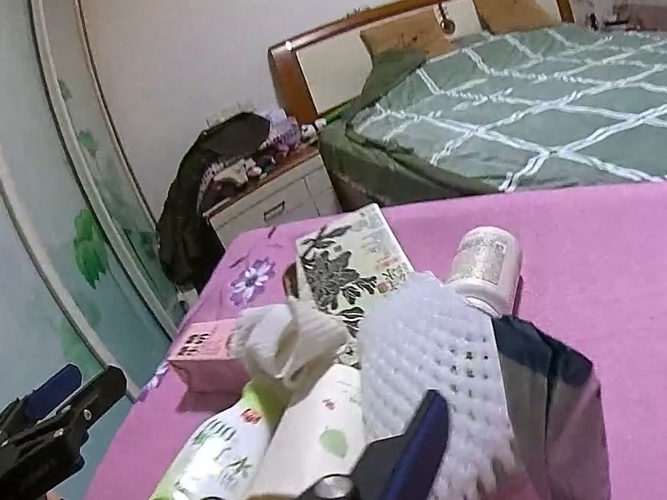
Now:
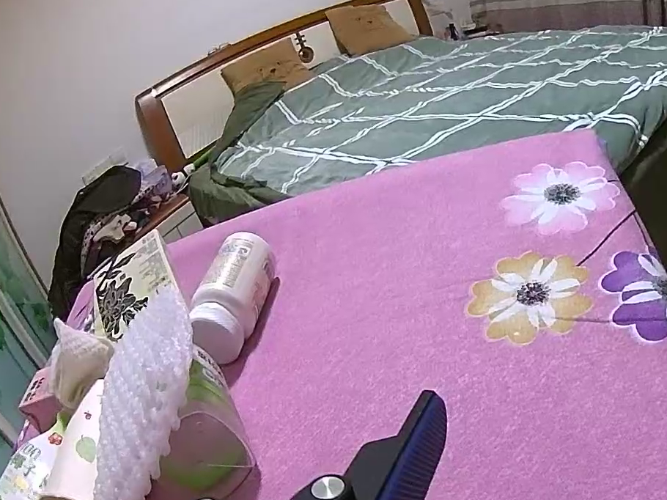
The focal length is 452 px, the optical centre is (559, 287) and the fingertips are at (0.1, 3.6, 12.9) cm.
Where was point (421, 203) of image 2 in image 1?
out of view
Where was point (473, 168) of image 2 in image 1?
out of view
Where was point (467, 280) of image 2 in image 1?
out of view
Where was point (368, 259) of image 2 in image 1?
[622, 274]
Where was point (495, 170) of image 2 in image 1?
out of view
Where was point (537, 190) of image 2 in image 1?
out of view
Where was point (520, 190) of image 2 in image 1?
out of view
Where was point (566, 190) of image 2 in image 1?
out of view
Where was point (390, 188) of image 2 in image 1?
[630, 204]
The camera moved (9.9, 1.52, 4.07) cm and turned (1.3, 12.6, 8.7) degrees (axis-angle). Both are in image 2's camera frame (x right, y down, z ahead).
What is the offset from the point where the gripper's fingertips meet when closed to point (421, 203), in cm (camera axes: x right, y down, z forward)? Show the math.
In image 1: out of view, so can't triangulate
Depth by eye ≈ 30.4 cm
Right of the camera ≈ -9.7 cm
Down from the camera ≈ -5.9 cm
From the fingertips = (right, down, depth) − fingertips = (-9.7, -5.9, 30.4) − (0.1, 3.6, 12.9) = (-9.8, -9.5, 17.5) cm
If I closed now, would that point be between the fingertips? no
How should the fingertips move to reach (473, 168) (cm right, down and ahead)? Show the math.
In image 1: out of view, so can't triangulate
Depth by eye ≈ 32.6 cm
Right of the camera ≈ -6.4 cm
Down from the camera ≈ -9.0 cm
From the fingertips = (right, down, depth) − fingertips = (-6.4, -9.0, 32.6) − (0.1, 3.6, 12.9) = (-6.5, -12.6, 19.7) cm
If I closed now, would that point be between the fingertips? no
